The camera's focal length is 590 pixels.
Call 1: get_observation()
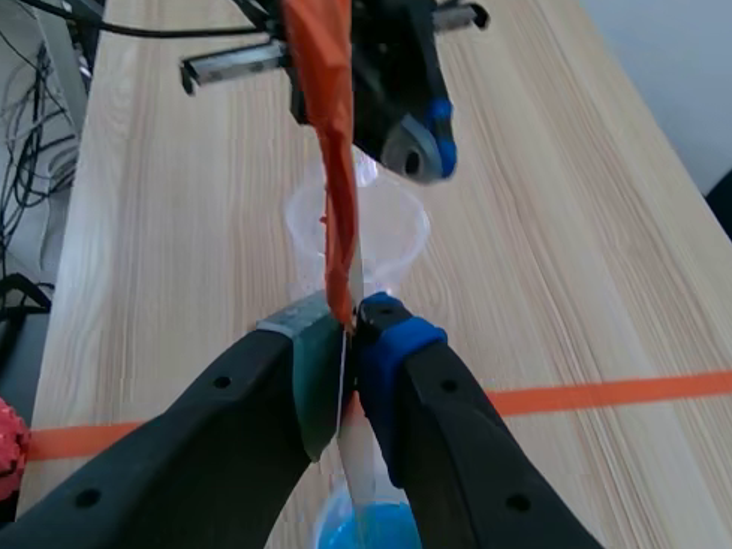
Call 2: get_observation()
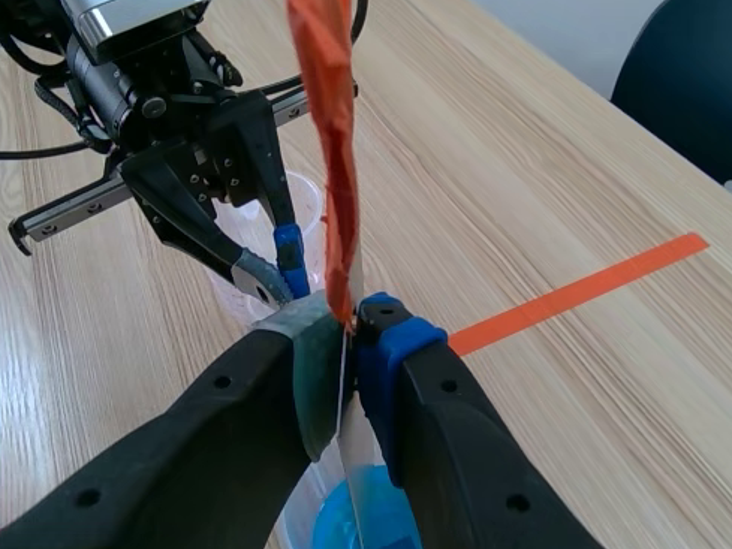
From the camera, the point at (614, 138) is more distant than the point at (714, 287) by 13 centimetres.
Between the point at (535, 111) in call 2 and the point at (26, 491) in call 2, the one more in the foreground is the point at (26, 491) in call 2.
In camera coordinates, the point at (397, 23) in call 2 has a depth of 76 centimetres.
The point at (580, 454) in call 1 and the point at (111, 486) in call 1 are 40 centimetres apart.
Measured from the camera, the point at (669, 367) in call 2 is 39 centimetres away.
